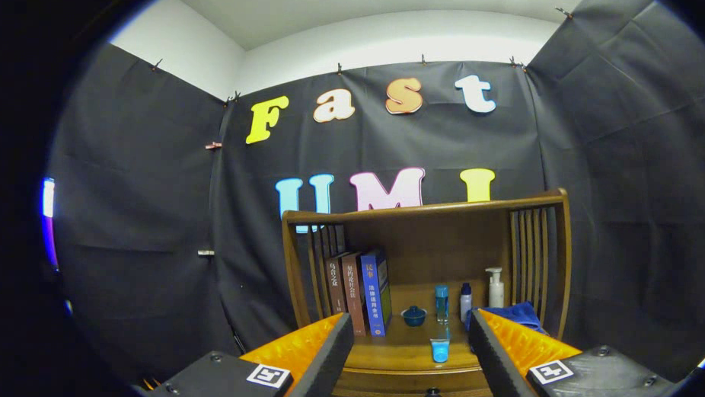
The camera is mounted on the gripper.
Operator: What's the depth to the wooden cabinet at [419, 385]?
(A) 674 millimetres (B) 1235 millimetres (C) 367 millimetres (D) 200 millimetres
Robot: C
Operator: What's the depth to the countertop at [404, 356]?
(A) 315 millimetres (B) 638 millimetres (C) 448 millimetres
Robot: C
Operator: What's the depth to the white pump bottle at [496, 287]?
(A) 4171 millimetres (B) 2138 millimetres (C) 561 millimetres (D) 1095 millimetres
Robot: C
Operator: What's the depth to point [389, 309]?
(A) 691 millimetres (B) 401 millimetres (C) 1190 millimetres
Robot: A
